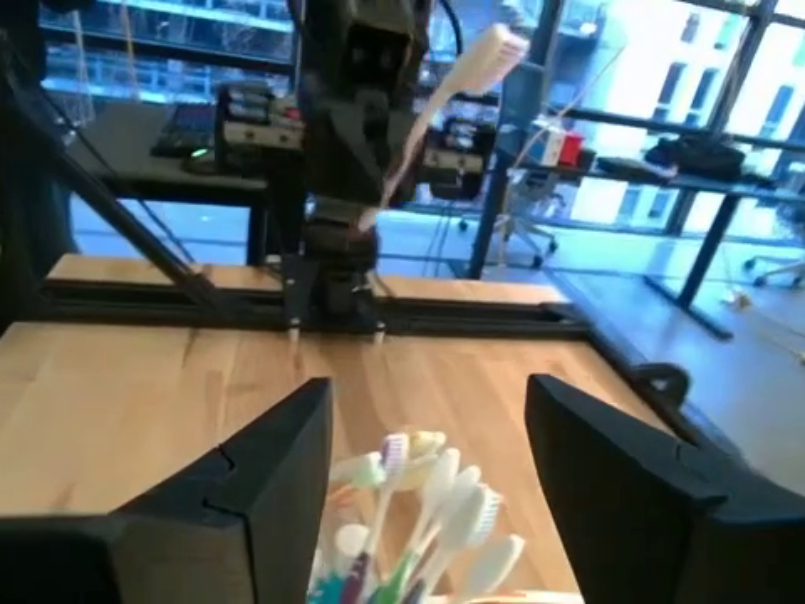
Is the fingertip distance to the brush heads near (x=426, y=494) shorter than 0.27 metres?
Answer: Yep
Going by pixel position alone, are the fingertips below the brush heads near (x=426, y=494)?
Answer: Nope
